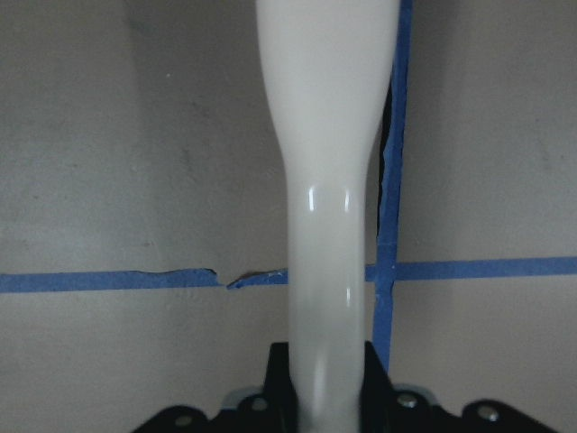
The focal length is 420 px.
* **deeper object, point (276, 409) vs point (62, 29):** point (62, 29)
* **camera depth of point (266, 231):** 20.0 centimetres
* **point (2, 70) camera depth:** 17.3 centimetres
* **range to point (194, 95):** 17.9 centimetres
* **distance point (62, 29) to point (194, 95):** 5.8 centimetres
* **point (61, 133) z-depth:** 18.2 centimetres
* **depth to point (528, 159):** 19.3 centimetres
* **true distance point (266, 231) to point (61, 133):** 10.0 centimetres
